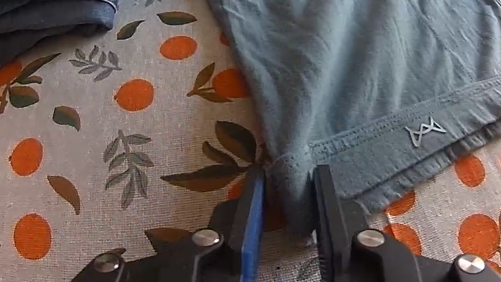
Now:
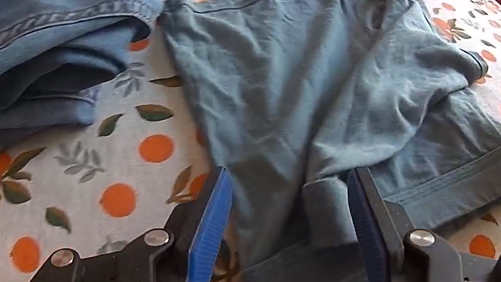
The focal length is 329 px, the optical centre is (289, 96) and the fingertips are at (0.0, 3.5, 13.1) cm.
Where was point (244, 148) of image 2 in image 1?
[271, 43]
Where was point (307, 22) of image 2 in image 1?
out of view
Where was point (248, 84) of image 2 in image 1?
out of view
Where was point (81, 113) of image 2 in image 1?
[101, 14]
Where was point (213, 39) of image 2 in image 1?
out of view
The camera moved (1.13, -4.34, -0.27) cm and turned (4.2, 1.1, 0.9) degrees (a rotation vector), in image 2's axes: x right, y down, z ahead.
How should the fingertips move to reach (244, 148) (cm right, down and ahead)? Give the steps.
Same point in image 1: (271, 43)
Lens distortion: small
Corrected for the turn = (271, 43) rotated by (-4.2, -1.1, -0.9) degrees = (264, 68)
Parallax in y = 68 - 148 = -80 px
Pixels from centre = 68 - 96 = -28 px
Depth = (focal length * move down - pixels from centre * move ahead) / parallax = (329 * (-4.34) - (-28) * (-0.27)) / (-80) = (-1427.86 - 7.56) / (-80) = -1435.42 / (-80) = 17.9 cm
Right of the camera = (x - centre x) * depth / focal length = (244 - 289) * 17.9 / 329 = -2.4 cm
Down from the camera = (y - centre y) * depth / focal length = (148 - 96) * 17.9 / 329 = 2.8 cm
From the fingertips = (right, down, depth) - fingertips = (-2.4, 2.8, 17.9) - (0.0, 3.5, 13.1) = (-2.4, -0.7, 4.8) cm
Between the fingers? no
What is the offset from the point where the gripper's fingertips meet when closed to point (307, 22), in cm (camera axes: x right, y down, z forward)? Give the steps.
Same point in image 1: out of view, so can't triangulate
Depth by eye ~ 27.9 cm
Right of the camera = (x - centre x) * depth / focal length = (307 - 289) * 27.9 / 329 = 1.5 cm
Down from the camera = (y - centre y) * depth / focal length = (22 - 96) * 27.9 / 329 = -6.3 cm
From the fingertips = (right, down, depth) - fingertips = (1.5, -6.3, 27.9) - (0.0, 3.5, 13.1) = (1.5, -9.8, 14.8) cm
Between the fingers? no
